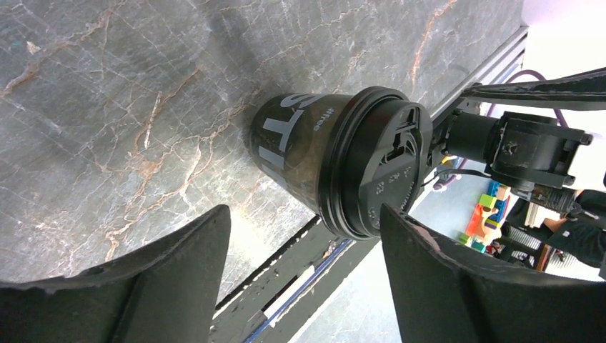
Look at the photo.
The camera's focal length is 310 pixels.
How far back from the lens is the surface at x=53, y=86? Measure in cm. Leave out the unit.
14.5
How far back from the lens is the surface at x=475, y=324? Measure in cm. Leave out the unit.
6.5
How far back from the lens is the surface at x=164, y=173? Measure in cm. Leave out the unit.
19.5
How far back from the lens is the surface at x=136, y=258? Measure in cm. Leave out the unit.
8.4
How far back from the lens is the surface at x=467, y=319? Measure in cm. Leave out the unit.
6.8
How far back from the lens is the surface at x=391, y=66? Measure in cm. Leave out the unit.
32.1
